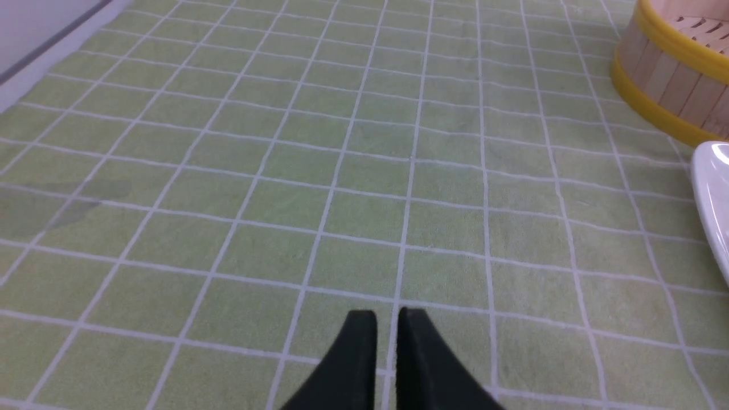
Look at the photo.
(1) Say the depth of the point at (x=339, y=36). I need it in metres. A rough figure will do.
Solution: About 0.50 metres
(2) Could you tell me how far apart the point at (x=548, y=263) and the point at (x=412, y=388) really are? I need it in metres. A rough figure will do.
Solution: About 0.23 metres
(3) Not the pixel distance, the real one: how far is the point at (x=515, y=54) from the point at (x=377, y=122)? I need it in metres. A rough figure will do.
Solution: About 0.19 metres
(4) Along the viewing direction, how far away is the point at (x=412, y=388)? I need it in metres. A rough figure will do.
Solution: About 0.10 metres
